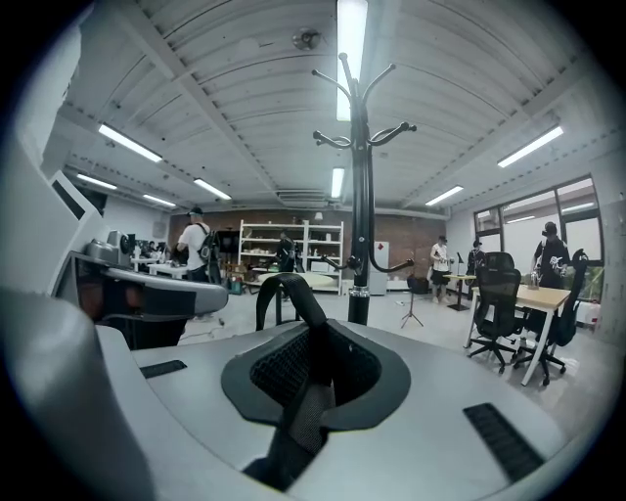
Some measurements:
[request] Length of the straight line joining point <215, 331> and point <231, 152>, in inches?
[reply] 117.8 inches
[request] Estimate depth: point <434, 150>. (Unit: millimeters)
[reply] 1838 millimeters
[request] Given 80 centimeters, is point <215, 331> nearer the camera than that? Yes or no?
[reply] no
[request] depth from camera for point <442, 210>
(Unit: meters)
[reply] 3.892 meters
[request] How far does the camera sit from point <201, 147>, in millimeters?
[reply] 1925 millimeters
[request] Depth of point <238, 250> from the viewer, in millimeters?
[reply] 4216 millimeters
